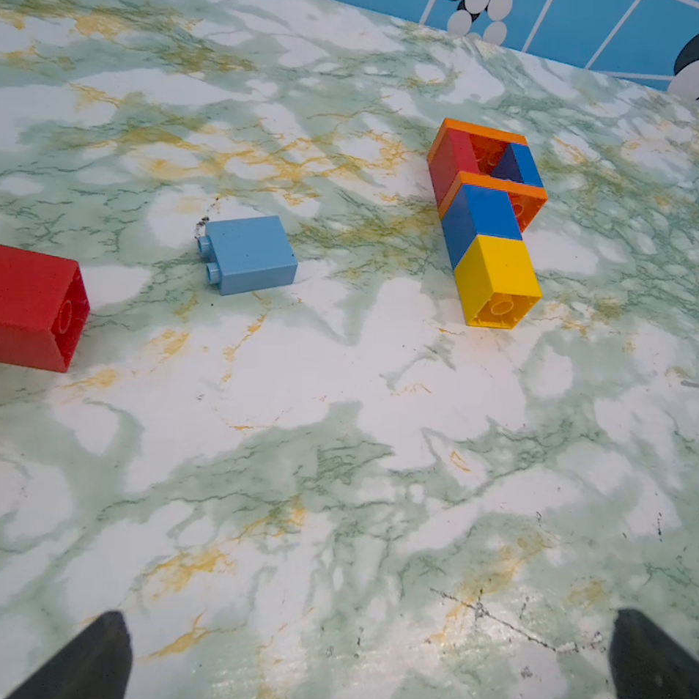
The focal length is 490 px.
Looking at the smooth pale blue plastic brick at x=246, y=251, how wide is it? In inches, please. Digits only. 1.7
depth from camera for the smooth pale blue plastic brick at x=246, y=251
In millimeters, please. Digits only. 247
